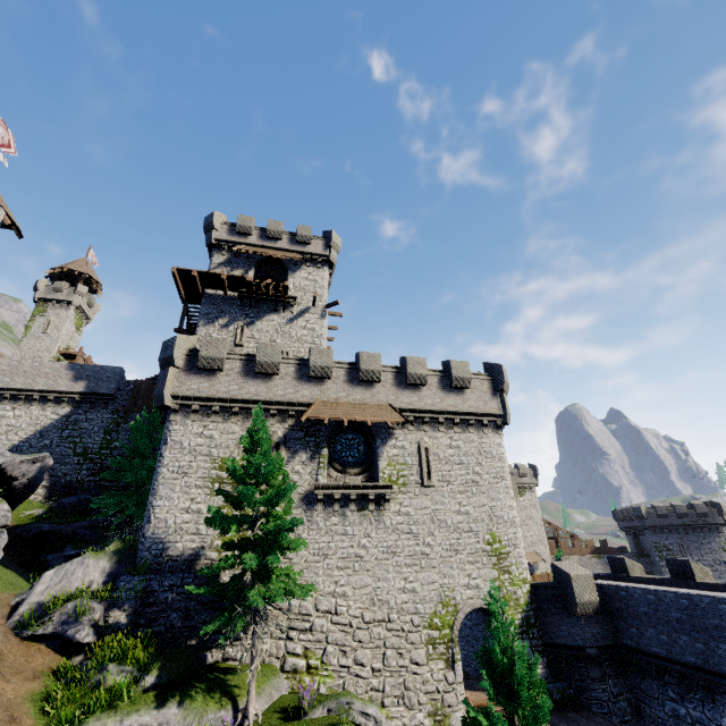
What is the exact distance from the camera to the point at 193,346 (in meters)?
20.6

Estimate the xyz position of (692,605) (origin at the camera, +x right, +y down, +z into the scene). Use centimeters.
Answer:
(1358, 998, 1496)

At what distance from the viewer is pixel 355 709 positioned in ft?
39.7

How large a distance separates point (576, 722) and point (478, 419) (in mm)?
14066

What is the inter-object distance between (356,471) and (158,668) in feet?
36.9

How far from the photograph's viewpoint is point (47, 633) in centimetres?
1334

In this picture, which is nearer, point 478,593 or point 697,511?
point 478,593

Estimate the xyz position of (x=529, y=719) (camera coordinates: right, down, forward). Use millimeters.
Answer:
(4431, 9513, 9680)

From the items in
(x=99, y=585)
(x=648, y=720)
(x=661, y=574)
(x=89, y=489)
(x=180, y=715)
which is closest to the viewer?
(x=180, y=715)

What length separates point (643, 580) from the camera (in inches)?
822

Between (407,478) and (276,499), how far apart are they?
335 inches

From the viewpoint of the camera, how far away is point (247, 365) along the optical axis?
813 inches

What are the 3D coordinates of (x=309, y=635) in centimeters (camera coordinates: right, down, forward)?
(-233, 1178, 1567)

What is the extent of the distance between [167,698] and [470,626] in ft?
56.0

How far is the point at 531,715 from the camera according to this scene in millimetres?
9688

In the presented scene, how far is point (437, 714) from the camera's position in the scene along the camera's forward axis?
51.4 ft

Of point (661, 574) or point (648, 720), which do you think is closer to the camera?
point (648, 720)

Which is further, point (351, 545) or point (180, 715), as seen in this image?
point (351, 545)

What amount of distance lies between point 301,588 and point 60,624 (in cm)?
903

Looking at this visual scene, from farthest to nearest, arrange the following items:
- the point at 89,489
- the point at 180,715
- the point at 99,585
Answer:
the point at 89,489
the point at 99,585
the point at 180,715

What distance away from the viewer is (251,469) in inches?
566

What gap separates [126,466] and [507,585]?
943 inches

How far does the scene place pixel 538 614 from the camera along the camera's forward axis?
62.4 ft
